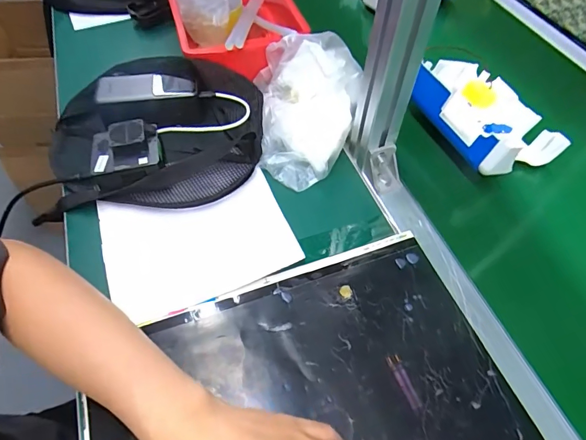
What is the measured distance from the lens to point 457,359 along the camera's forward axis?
0.382 meters

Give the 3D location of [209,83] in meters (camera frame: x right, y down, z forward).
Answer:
(-0.114, -0.185, 0.553)

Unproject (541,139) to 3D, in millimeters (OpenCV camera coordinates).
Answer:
(318, -103, 520)

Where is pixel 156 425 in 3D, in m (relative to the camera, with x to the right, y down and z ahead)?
(-0.096, 0.144, 0.284)

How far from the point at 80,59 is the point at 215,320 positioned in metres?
0.656

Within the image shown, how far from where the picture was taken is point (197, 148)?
52.0cm

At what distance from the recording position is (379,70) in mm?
413

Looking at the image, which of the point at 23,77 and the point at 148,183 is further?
the point at 23,77

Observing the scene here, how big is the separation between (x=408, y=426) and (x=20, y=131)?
3.560ft

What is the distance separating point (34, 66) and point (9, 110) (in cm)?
14.6

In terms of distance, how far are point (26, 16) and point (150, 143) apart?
79.0 centimetres

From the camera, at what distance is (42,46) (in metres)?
1.050

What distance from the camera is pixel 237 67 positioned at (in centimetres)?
55.5

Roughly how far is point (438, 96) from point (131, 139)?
1.221 feet

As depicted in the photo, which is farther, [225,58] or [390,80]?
[225,58]

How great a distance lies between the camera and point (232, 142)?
49.8 cm

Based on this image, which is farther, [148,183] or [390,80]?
[148,183]

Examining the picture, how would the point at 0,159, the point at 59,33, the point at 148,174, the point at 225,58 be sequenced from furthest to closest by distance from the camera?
the point at 0,159 → the point at 59,33 → the point at 225,58 → the point at 148,174

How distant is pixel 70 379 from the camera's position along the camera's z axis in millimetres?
316

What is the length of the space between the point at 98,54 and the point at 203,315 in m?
0.612

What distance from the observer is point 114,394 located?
29.9 cm

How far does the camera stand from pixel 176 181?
489 millimetres

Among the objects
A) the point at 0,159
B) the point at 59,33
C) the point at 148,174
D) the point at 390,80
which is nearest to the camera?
the point at 390,80
